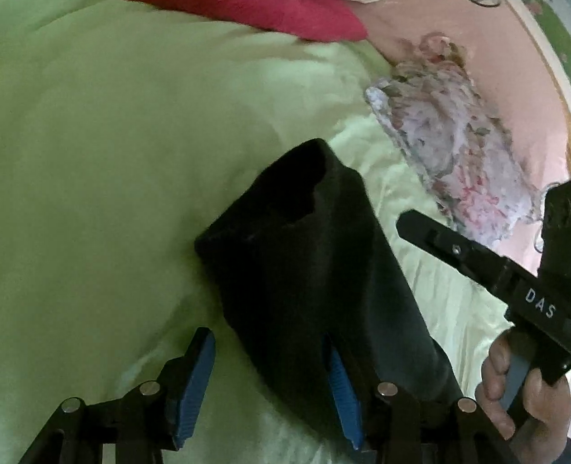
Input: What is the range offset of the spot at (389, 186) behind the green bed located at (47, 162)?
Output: approximately 239 millimeters
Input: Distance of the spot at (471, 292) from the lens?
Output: approximately 477 millimeters
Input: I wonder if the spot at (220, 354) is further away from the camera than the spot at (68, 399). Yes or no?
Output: yes
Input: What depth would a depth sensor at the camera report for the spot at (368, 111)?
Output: approximately 375 millimeters
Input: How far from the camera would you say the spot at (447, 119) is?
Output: approximately 411 millimeters
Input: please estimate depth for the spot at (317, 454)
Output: approximately 126 millimeters
